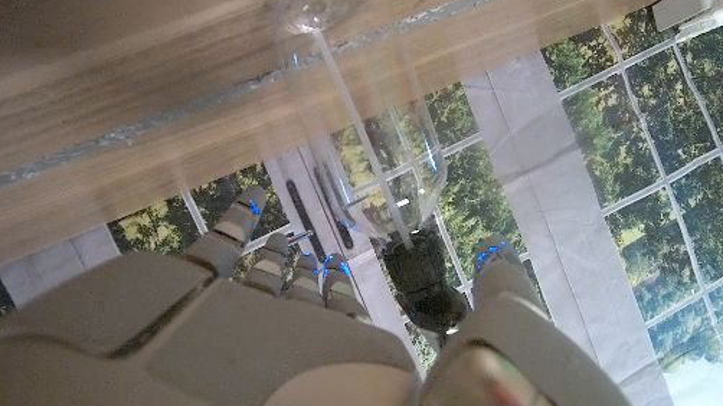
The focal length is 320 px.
How far into the scene is the spot at pixel <85, 134>, counting from the camera? No need to be exact. 0.19 metres
How far into the scene is the spot at pixel <579, 341>, counting from the camera? No need to be exact. 0.53 metres
How far into the scene is the spot at pixel <212, 153>, counting from the camera? No need to be exact. 0.33 metres
